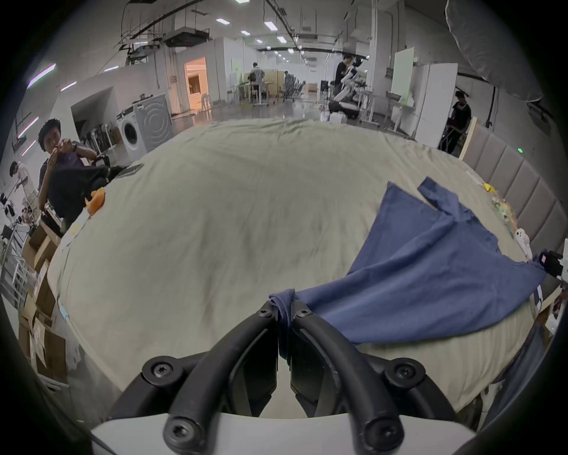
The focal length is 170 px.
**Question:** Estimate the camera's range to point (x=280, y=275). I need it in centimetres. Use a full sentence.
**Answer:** Point (x=280, y=275) has a depth from the camera of 20.7 cm.

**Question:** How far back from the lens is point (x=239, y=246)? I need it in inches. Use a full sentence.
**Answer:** From the viewpoint of this photo, point (x=239, y=246) is 9.3 in away.

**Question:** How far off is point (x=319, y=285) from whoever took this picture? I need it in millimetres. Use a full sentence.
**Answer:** From the viewpoint of this photo, point (x=319, y=285) is 181 mm away.

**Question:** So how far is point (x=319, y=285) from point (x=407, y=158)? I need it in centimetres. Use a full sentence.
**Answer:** A straight line from point (x=319, y=285) to point (x=407, y=158) would be 64.9 cm long.

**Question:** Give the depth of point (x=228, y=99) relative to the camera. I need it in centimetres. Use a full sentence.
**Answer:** Seen from the camera, point (x=228, y=99) lies at a depth of 486.3 cm.

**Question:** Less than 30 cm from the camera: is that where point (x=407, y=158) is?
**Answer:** no

